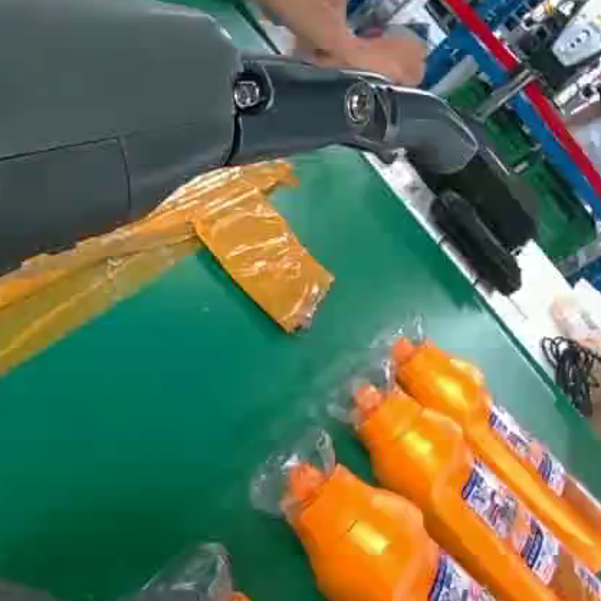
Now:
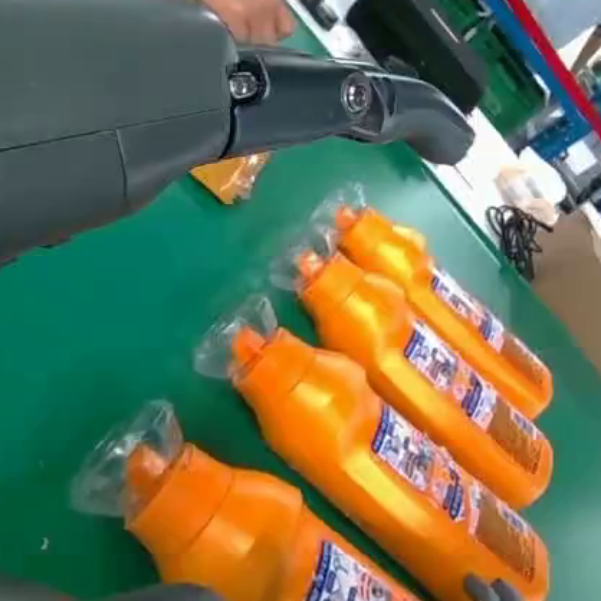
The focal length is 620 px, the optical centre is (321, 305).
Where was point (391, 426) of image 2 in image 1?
[449, 576]
